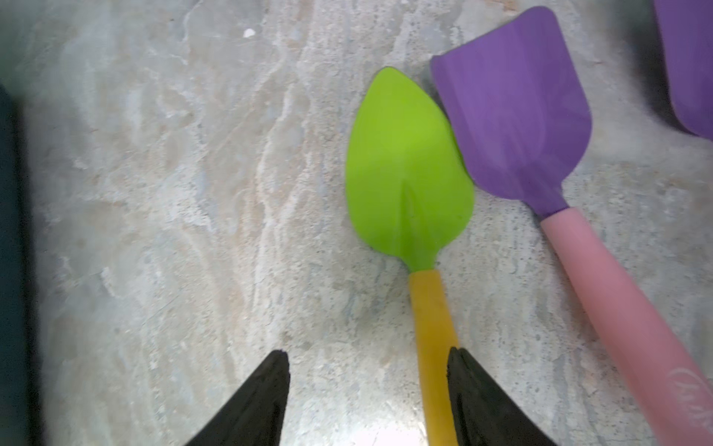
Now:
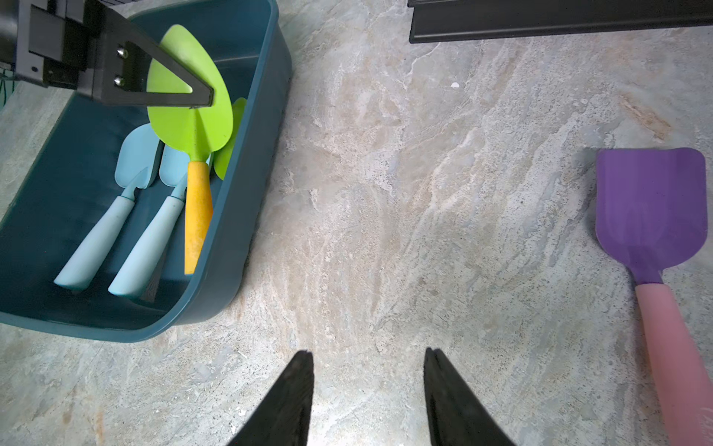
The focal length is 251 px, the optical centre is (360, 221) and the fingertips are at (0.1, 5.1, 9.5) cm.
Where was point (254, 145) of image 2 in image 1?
out of view
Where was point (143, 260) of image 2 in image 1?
out of view
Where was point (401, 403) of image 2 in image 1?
out of view
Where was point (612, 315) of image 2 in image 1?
[522, 273]
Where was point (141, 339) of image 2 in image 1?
out of view
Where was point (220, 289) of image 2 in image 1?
out of view
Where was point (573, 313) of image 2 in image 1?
[479, 291]
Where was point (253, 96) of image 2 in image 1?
out of view
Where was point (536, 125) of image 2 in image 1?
[365, 50]
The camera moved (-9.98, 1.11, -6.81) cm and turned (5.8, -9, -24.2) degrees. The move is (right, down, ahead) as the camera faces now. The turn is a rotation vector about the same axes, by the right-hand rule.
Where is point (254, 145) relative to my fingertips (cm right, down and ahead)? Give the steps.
Same point in image 1: out of view, so can't triangulate
Depth ≈ 23.4 cm
Right of the camera ≈ -9.9 cm
Down from the camera ≈ -6.6 cm
From the fingertips = (right, down, depth) − fingertips = (-9.9, -6.6, 23.4) − (0.1, 5.1, 9.5) = (-10.0, -11.7, 13.9) cm
Between the fingers? no
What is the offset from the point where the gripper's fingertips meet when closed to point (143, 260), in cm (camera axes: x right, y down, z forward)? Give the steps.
Same point in image 1: out of view, so can't triangulate
Depth ≈ 25.0 cm
Right of the camera ≈ -21.8 cm
Down from the camera ≈ 3.6 cm
From the fingertips = (right, down, depth) − fingertips = (-21.8, 3.6, 25.0) − (0.1, 5.1, 9.5) = (-21.9, -1.5, 15.5) cm
Between the fingers? no
